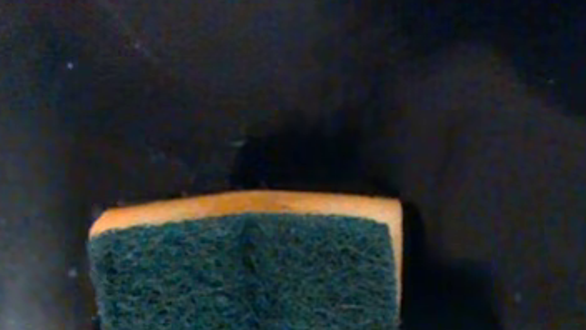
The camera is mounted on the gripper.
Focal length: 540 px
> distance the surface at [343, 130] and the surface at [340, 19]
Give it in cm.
2.2 centimetres
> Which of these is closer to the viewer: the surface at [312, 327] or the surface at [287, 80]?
The surface at [312, 327]
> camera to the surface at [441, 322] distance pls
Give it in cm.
11.1 centimetres
